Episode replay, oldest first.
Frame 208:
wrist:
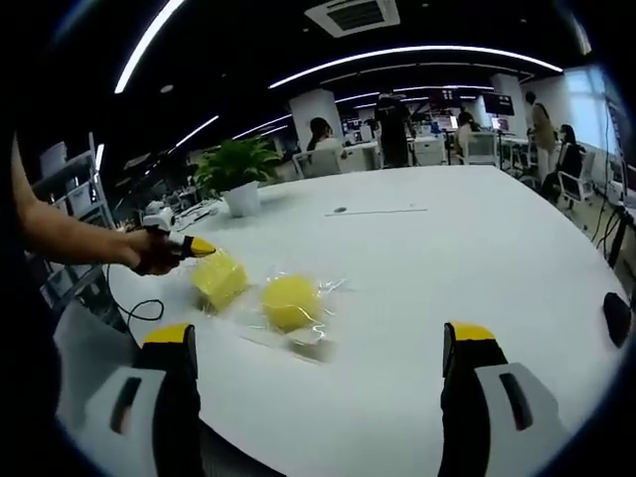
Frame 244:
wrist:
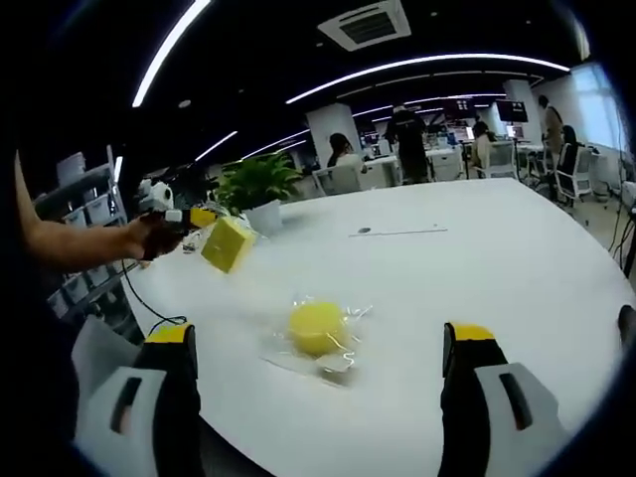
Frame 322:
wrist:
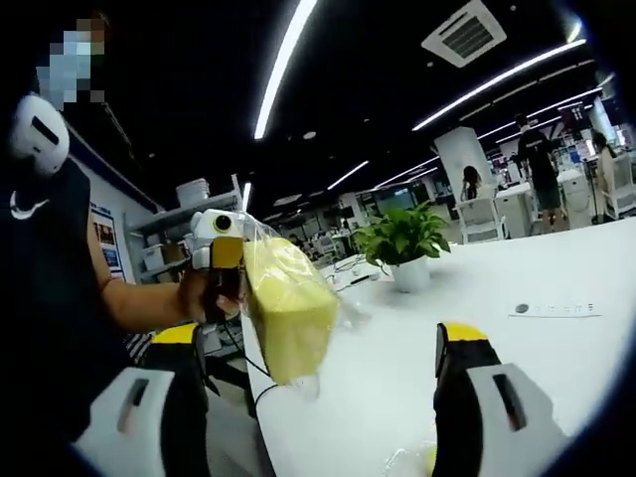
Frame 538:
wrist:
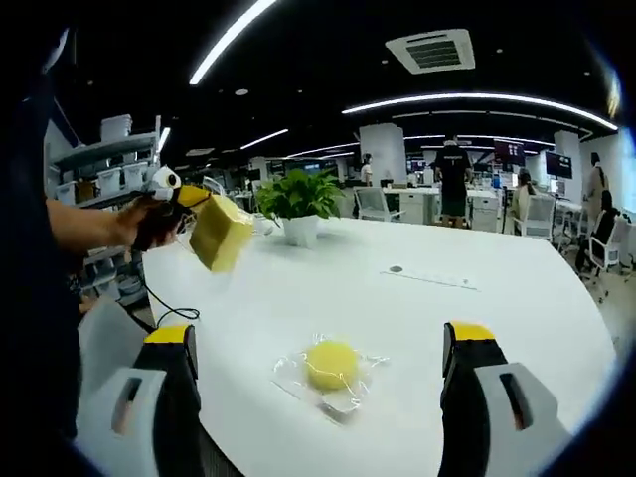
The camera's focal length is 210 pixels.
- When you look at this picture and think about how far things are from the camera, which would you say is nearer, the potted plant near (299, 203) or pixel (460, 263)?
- pixel (460, 263)
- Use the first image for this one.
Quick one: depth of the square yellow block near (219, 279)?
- 33.5 centimeters
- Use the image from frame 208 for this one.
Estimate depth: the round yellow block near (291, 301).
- 25.5 centimeters
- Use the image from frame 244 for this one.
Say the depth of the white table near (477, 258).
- 32.2 centimeters
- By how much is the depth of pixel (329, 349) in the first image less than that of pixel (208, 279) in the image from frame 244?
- 37.5 centimeters
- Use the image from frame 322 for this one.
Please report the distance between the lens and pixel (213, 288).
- 23.9 centimeters
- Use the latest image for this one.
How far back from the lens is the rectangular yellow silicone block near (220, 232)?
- 22.2 centimeters
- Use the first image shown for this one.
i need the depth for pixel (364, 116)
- 504.7 centimeters
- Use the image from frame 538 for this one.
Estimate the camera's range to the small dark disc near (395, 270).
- 58.8 centimeters
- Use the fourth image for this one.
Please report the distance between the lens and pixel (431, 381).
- 21.5 centimeters
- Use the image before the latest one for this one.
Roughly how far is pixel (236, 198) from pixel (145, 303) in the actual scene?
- 219.4 centimeters
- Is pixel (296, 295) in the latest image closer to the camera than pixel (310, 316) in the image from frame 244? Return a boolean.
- false
